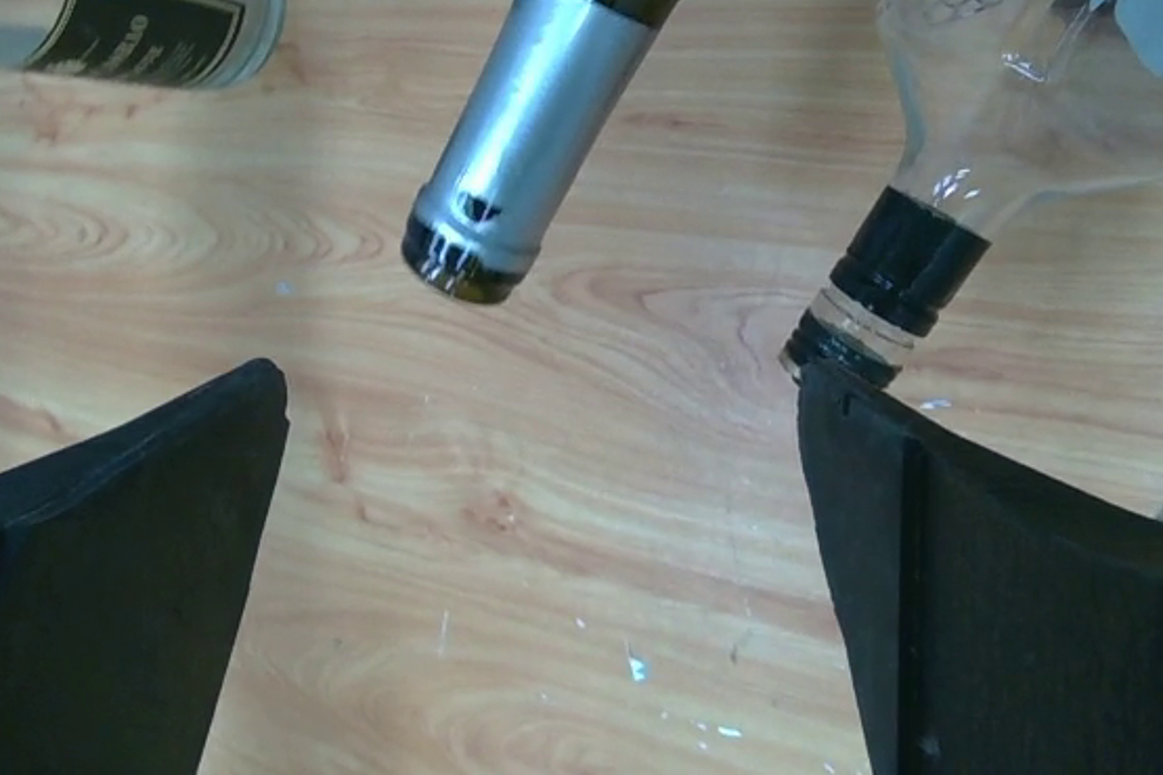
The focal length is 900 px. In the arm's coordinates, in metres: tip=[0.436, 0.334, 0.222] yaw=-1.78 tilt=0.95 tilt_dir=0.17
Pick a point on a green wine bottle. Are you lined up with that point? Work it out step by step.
Green wine bottle: at (535, 126)
Spot straight below the gripper: (809, 317)
Offset right in the picture ≈ -0.016 m
Offset up in the picture ≈ 0.047 m
Picture right, in the arm's axes = (cos(yaw), sin(yaw)) = (cos(-1.78), sin(-1.78)) = (-0.208, -0.978)
Picture up, in the arm's axes = (-sin(yaw), cos(yaw)) = (0.978, -0.208)
Move = offset right * picture right + offset up * picture up = -0.016 * (-0.208, -0.978) + 0.047 * (0.978, -0.208) = (0.049, 0.006) m
New position = tip + move = (0.436, 0.334) + (0.049, 0.006) = (0.485, 0.340) m
Distance to move = sqrt(0.049^2 + 0.006^2) = 0.049 m
Lined up (within 0.02 m)? 0.049 >= 0.02, so no
